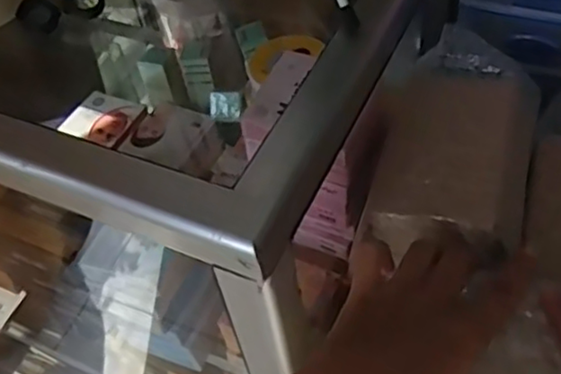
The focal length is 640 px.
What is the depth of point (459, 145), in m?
0.42
